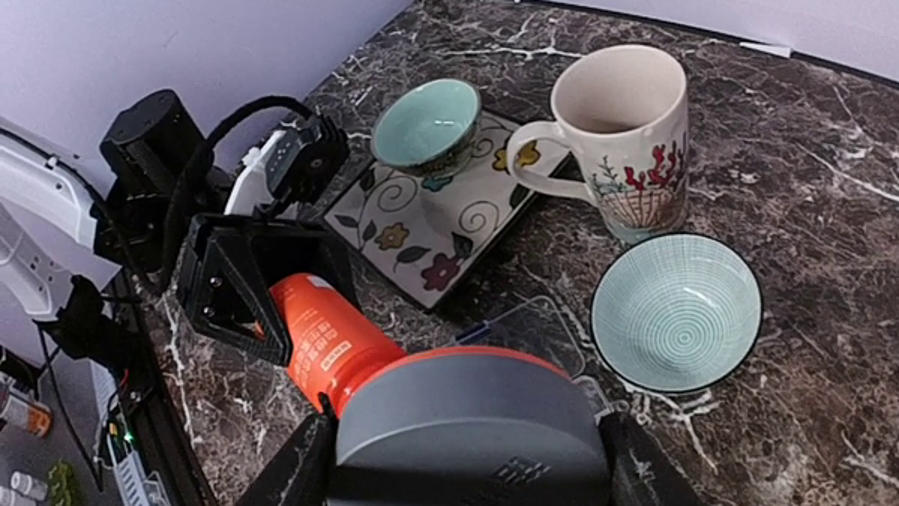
<question>Adding atmospheric haze in post, where far objects fade toward gray, which of the orange bottle @ (341, 350) or the floral tile @ (422, 230) would fade more toward gray? Return JSON.</question>
<answer>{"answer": "the floral tile"}</answer>
<question>A horizontal line sweeps down the photo from the top edge. Which of the orange bottle @ (341, 350) or the floral tile @ (422, 230) does it touch first? Return JSON.</question>
<answer>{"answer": "the floral tile"}</answer>
<question>In a depth image where larger numbers mean farther from the camera, which would have the smaller value, the floral tile @ (422, 230) or the orange bottle @ (341, 350)? Return JSON.</question>
<answer>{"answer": "the orange bottle"}</answer>
